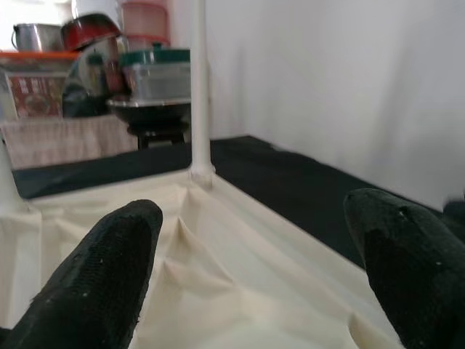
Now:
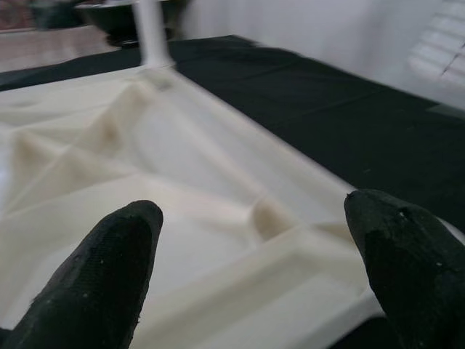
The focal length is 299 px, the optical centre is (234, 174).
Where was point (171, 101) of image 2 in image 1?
[226, 207]
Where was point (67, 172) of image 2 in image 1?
[170, 281]
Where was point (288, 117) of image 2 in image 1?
[324, 224]
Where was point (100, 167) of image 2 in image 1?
[196, 277]
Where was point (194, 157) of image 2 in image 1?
[269, 267]
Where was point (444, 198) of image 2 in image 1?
out of view
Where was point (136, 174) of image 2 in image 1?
[235, 286]
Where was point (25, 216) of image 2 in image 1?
[154, 326]
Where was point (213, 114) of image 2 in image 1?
[270, 224]
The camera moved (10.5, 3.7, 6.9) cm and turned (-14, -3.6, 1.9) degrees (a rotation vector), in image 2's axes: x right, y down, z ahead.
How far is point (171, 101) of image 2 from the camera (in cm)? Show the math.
Match in image 1: (226, 207)
Lens distortion: small
Corrected for the turn = (226, 207) rotated by (14, 3.6, -1.9) degrees = (245, 133)
Shift in x = 245 - 171 = 74 px
Pixels from centre = 245 - 234 = 11 px
Depth = (focal length * move right - pixels from centre * move ahead) / shift = (299 * 10.5 - 11 * 6.9) / 74 = (3139.5 - 75.9) / 74 = 3063.6 / 74 = 41.4 cm
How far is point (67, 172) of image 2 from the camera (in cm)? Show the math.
Match in image 1: (170, 281)
Lens distortion: small
Corrected for the turn = (170, 281) rotated by (14, 3.6, -1.9) degrees = (195, 205)
Shift in x = 195 - 67 = 128 px
Pixels from centre = 195 - 234 = -39 px
Depth = (focal length * move right - pixels from centre * move ahead) / shift = (299 * 10.5 - (-39) * 6.9) / 128 = (3139.5 - (-269.1)) / 128 = 3408.6 / 128 = 26.6 cm
